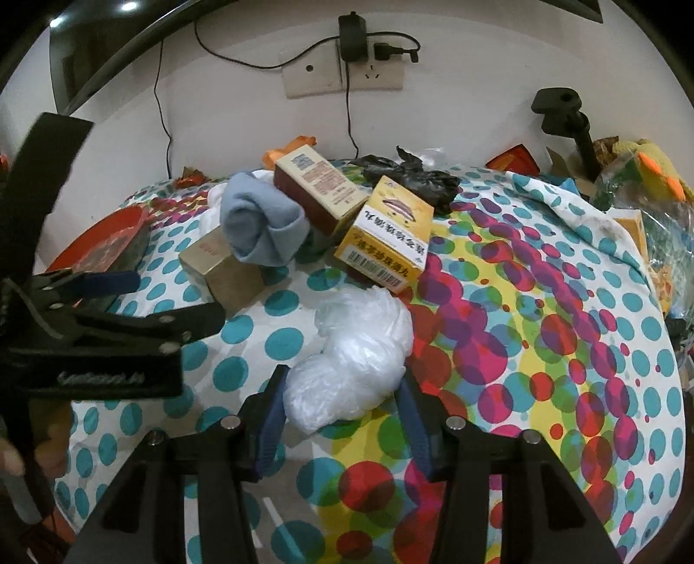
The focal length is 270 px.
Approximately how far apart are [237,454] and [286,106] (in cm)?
42.8

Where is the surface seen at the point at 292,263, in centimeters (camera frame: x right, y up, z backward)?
(-4.0, 2.9, -21.2)

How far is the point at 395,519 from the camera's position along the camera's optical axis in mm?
85

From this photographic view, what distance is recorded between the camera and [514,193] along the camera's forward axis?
0.271m

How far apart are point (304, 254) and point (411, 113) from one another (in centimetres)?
27.8

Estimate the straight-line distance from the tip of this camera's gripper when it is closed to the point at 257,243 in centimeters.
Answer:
8.5

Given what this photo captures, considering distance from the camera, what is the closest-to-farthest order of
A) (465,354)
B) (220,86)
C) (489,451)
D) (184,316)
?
(489,451) → (184,316) → (465,354) → (220,86)

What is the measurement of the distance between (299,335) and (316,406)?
2.82 inches

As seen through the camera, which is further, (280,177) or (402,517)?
(280,177)

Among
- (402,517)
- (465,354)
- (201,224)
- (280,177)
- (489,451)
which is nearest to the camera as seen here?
(489,451)

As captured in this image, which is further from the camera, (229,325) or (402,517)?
(229,325)

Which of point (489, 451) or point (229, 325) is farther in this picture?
point (229, 325)

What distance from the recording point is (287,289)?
19.1 cm

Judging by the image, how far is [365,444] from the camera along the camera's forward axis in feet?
0.371

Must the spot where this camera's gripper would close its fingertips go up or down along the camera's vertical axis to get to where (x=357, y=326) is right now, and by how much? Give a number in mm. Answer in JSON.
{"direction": "up", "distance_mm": 25}

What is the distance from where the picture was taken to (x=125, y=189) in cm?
45.4

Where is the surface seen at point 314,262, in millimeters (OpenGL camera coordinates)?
(-22, 29, -209)

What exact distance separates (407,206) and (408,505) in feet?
0.619

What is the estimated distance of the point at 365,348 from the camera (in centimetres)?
10.4

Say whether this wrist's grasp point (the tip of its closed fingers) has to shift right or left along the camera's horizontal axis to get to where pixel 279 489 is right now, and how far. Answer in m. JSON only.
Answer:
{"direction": "left", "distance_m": 0.030}

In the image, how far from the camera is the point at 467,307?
16.1cm

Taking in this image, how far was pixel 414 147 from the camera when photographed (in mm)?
344

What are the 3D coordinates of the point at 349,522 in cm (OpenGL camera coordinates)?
(0.3, -9.8, -8.6)

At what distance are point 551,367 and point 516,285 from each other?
70 millimetres

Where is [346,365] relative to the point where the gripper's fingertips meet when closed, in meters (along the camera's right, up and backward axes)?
(0.000, 0.010, 0.027)

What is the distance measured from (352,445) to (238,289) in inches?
4.84

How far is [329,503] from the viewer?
9.4cm
